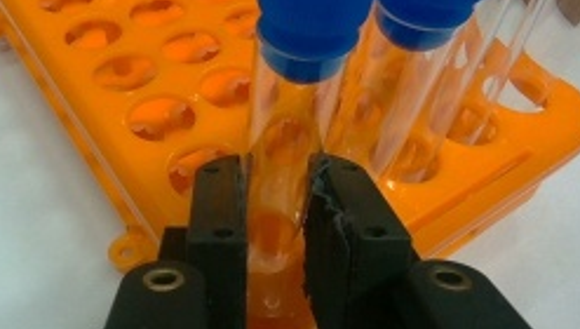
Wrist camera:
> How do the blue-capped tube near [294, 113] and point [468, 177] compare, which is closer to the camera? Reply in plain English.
The blue-capped tube near [294, 113], I think.
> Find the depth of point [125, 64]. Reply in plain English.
Depth: 15.1 centimeters.
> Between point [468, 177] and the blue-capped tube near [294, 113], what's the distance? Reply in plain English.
~7.4 centimeters
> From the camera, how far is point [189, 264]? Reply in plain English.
It's about 7.6 centimeters away.
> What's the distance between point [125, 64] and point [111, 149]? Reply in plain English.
That's roughly 3.5 centimeters.
